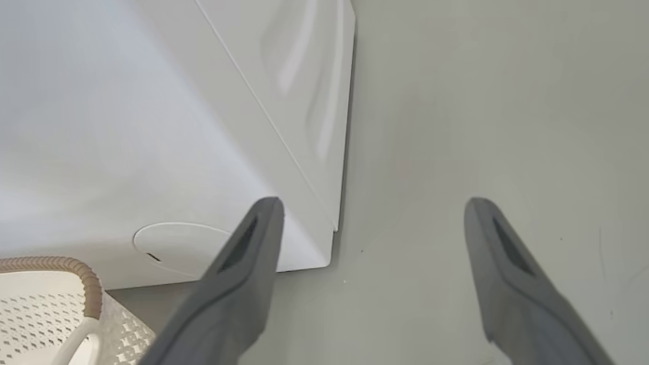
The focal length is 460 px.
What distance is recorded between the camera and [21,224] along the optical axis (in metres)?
0.400

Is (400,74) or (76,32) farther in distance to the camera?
(400,74)

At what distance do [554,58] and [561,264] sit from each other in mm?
265

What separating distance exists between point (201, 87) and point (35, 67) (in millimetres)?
84

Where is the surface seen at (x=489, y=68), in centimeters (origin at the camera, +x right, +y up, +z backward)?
(20.3, 14.1, -54.1)

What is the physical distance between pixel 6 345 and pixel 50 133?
345 mm

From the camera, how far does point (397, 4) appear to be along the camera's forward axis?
695 millimetres

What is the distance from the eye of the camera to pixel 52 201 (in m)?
0.363

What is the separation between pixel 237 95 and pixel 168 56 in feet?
0.221

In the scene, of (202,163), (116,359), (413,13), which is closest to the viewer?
(202,163)

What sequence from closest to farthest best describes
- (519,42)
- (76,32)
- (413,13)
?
(76,32) → (519,42) → (413,13)

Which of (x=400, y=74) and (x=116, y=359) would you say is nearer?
(x=116, y=359)

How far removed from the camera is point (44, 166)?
32.1cm

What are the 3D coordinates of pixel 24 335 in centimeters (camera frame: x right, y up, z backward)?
(-31.4, -15.9, -50.9)

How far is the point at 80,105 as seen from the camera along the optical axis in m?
0.265

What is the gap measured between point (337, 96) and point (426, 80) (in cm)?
13.3

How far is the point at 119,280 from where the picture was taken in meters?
0.493

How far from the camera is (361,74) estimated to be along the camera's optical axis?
616 millimetres

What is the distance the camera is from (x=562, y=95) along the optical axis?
476 millimetres

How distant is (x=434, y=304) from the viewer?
39.8 centimetres

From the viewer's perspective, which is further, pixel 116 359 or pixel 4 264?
pixel 4 264

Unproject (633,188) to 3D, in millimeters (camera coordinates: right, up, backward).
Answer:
(274, -6, -387)

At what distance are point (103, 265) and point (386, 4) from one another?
1.767 ft
